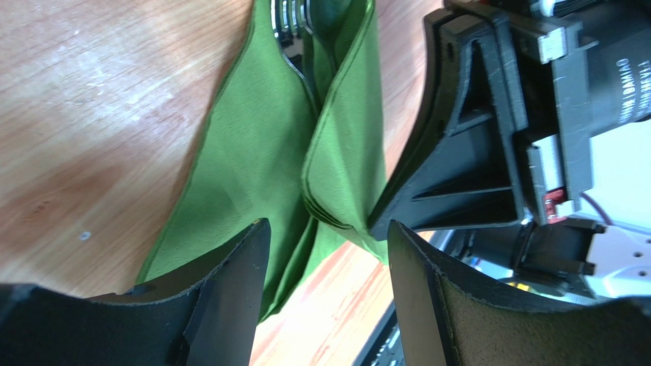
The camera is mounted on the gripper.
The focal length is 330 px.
**What depth does the camera see pixel 241,179 at? Answer in a sentence.**
Pixel 241,179 is at a depth of 15.5 cm.

**What's the distance to pixel 635,286 from the camera position? Answer in a sentence.**
From the lens, pixel 635,286 is about 30.3 cm away.

**Is it pixel 244,41 or pixel 48,38 that's closer to the camera? Answer in a sentence.**
Comparing pixel 244,41 and pixel 48,38, the smaller distance from the camera belongs to pixel 48,38.

**Between pixel 48,38 and pixel 244,41, how far is it? Answer in a sentence.**
The distance from pixel 244,41 to pixel 48,38 is 6.6 cm.

**Looking at this photo, is pixel 72,219 or pixel 316,52 farther from where the picture was taken? Answer in a sentence.**
Out of pixel 72,219 and pixel 316,52, the one further from the camera is pixel 316,52.

